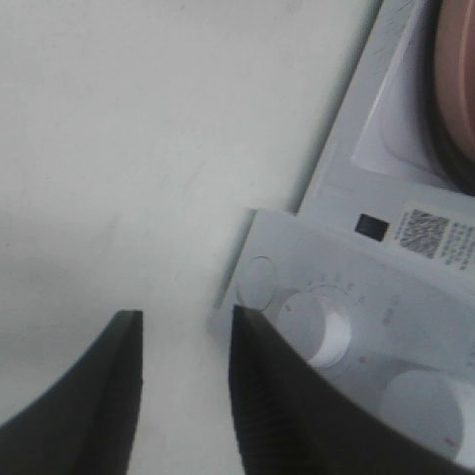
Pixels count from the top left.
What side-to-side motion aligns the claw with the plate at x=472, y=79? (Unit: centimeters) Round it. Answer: 19 centimetres right
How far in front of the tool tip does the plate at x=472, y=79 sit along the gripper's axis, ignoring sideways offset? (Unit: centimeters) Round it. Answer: 23 centimetres
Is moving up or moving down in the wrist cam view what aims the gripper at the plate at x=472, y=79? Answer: up
